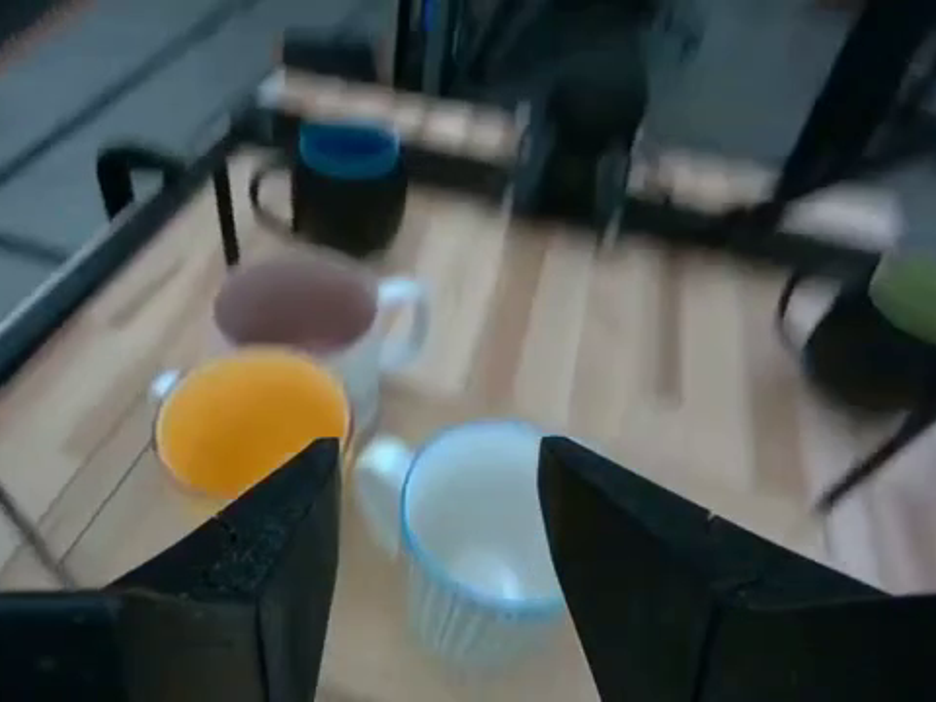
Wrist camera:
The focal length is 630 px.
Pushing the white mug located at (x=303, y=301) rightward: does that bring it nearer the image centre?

Yes

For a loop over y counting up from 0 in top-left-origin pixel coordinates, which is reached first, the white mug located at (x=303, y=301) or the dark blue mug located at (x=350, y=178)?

The dark blue mug

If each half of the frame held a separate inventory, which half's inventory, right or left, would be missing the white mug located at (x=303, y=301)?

Right

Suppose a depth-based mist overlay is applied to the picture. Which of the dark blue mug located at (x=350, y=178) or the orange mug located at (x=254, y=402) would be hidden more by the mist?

The dark blue mug

